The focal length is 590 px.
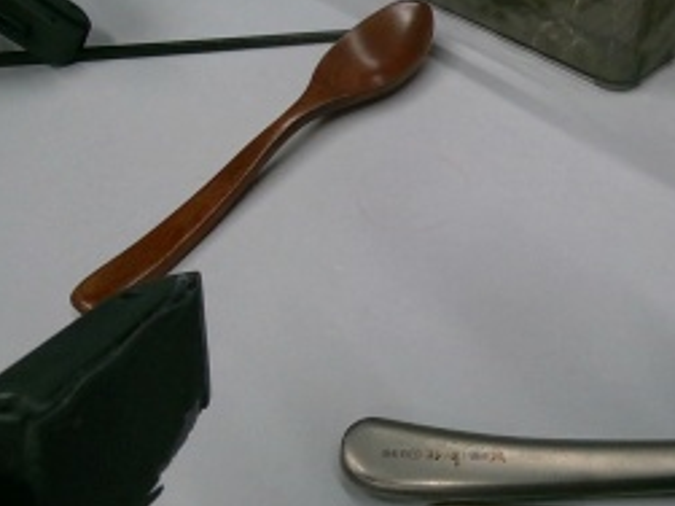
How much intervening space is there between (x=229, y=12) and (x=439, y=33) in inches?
4.68

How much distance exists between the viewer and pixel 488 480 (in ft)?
0.440

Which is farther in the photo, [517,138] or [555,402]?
[517,138]

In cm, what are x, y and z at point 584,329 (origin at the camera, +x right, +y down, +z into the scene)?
(7.0, 2.2, 15.7)

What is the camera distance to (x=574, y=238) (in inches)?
6.99

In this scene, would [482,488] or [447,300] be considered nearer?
[482,488]

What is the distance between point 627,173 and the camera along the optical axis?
0.624 ft

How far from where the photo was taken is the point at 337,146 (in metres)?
0.231

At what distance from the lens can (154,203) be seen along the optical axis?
0.753 feet

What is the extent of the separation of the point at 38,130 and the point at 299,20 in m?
0.131

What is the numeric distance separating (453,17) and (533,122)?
0.088m

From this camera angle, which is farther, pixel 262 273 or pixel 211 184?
pixel 211 184

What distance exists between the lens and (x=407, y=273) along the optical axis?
0.601 ft

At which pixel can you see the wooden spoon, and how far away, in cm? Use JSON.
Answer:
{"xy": [264, 143], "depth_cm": 22.5}

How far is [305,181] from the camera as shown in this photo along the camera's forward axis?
22.1 centimetres

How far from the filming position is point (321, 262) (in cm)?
19.3

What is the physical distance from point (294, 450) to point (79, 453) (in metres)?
0.099

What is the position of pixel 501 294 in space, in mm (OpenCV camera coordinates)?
(49, 13, 170)
